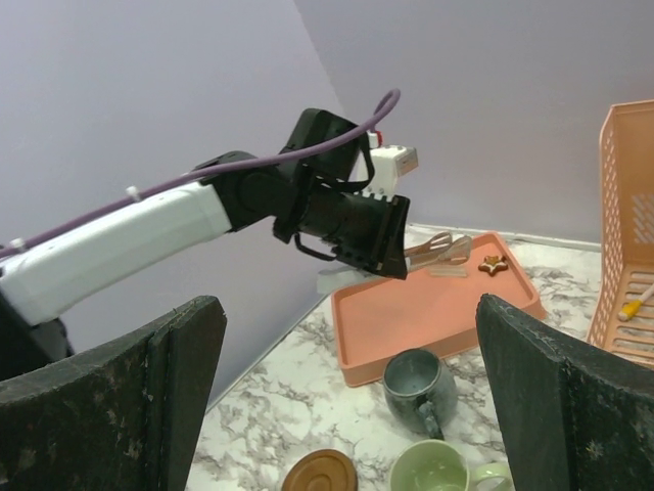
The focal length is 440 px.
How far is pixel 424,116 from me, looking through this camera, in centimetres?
The depth is 83.6 centimetres.

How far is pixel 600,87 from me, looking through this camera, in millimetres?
587 millimetres or so.

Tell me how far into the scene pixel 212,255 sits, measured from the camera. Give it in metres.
Pixel 212,255 sits about 0.837 metres away.

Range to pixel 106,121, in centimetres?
It's 69.9 centimetres away.

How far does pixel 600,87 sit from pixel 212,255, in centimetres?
About 68.5 centimetres.

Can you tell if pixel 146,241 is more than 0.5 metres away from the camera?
no

